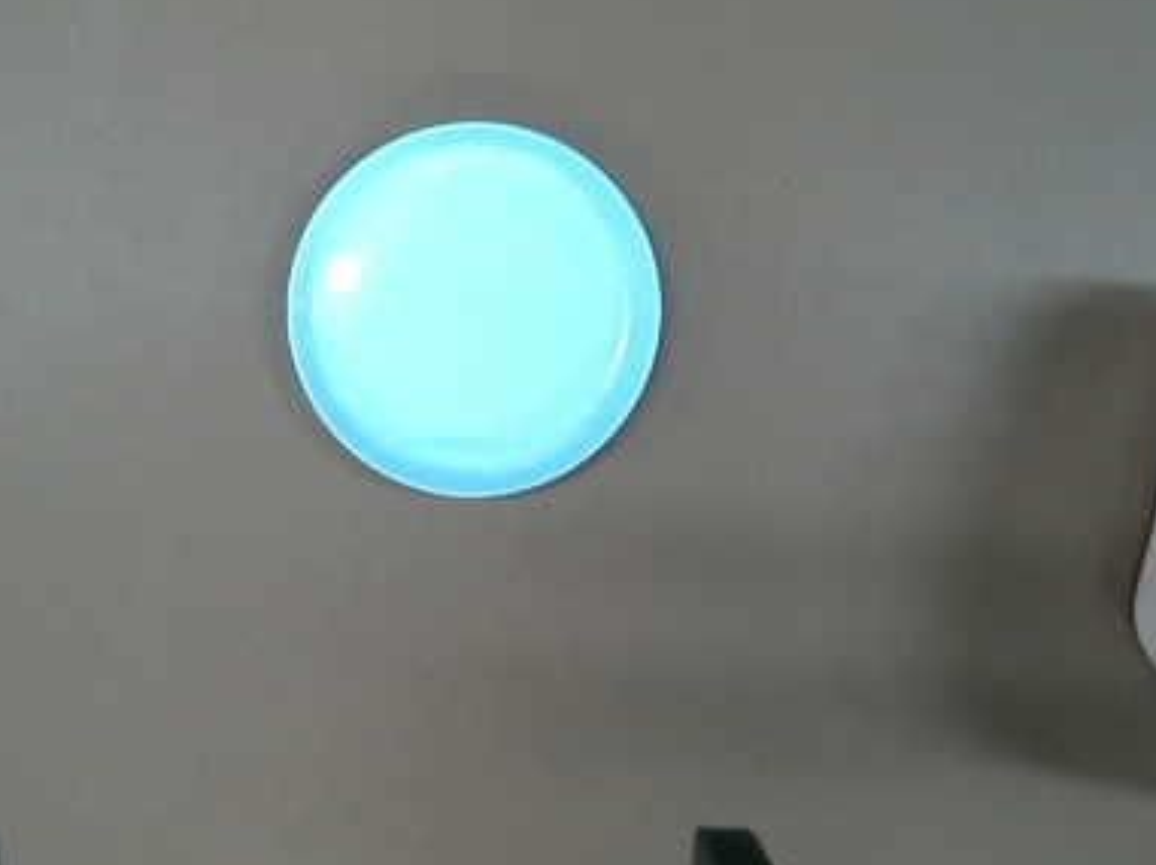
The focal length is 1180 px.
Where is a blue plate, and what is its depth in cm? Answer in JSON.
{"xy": [474, 286], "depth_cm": 59.7}
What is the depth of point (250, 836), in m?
0.625
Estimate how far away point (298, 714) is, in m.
0.620
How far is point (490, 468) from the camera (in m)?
0.601
